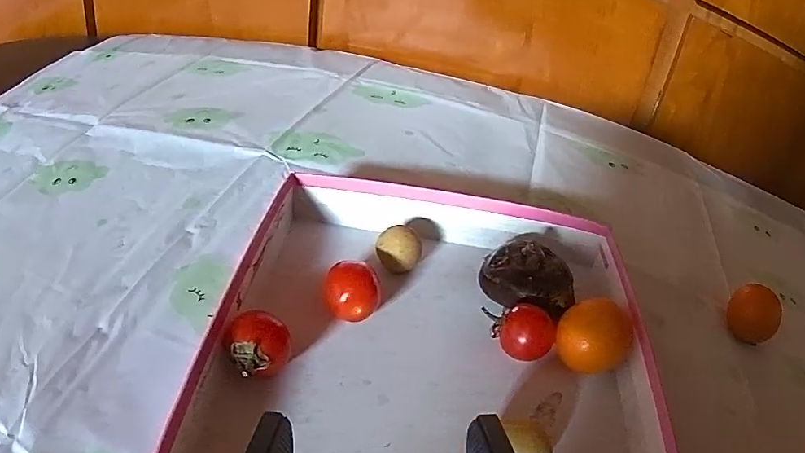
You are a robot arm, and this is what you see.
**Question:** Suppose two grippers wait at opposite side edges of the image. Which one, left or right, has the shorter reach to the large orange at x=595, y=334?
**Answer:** right

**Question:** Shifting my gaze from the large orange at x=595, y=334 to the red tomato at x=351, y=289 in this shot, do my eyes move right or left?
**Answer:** left

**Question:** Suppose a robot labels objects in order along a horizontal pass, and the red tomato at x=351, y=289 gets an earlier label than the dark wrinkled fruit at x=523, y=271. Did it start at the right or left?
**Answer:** left

